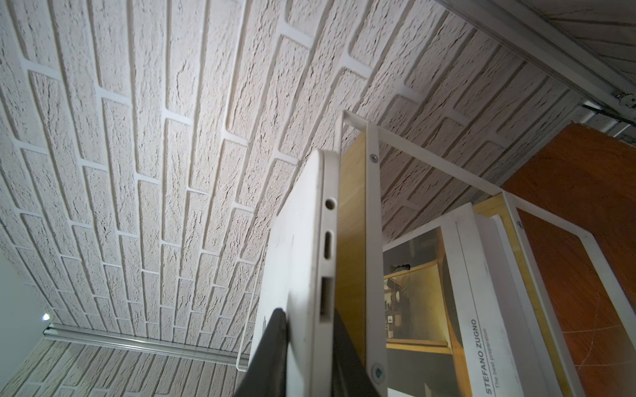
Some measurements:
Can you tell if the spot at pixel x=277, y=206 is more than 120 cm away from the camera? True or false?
false

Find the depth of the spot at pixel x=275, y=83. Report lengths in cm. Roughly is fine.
33

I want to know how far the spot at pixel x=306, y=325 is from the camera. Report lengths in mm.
67

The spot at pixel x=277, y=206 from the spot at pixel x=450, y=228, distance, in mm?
321

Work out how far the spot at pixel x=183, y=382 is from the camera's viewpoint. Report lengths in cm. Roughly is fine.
85

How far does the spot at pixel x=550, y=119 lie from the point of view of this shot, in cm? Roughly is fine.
36

